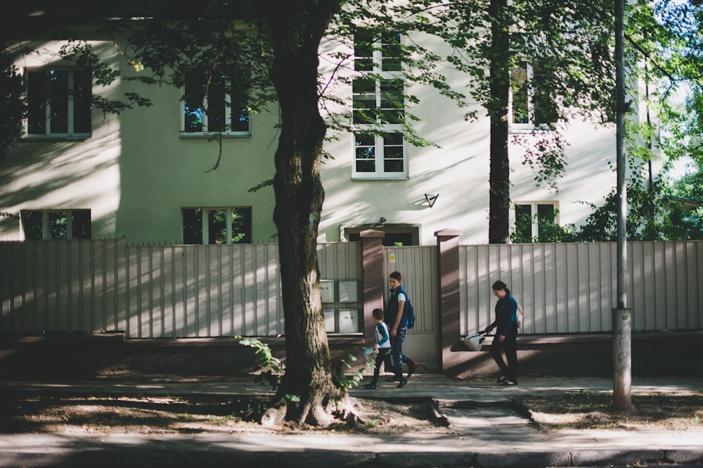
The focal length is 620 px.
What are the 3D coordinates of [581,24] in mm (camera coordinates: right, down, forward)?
(4280, -3893, 11539)

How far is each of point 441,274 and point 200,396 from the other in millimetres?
4856

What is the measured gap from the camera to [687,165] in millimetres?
60156

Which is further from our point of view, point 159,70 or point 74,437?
point 159,70

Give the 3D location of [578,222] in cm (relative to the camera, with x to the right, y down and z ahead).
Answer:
(629, -31, 1712)

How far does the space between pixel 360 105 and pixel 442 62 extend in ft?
12.0

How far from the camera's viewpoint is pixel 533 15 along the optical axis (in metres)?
11.5

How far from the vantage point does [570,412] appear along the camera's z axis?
847 centimetres

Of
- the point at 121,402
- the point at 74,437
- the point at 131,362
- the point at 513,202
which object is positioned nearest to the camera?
the point at 74,437

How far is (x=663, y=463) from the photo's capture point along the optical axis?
22.0 feet

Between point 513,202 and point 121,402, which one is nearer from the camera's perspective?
point 121,402

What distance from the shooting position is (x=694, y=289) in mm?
11648

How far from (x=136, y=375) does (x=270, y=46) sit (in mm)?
6366

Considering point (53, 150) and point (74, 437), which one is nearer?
point (74, 437)

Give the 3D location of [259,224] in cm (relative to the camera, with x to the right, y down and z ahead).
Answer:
(-249, -25, 1680)

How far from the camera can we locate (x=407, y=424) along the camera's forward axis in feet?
26.5

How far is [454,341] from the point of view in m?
11.3

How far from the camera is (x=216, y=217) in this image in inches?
673

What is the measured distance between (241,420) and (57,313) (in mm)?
5296

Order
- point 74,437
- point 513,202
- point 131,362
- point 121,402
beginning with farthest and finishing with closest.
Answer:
point 513,202 > point 131,362 > point 121,402 > point 74,437

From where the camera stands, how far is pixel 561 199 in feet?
56.1

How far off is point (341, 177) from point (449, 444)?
10.5 m

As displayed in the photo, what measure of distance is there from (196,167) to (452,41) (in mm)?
8084
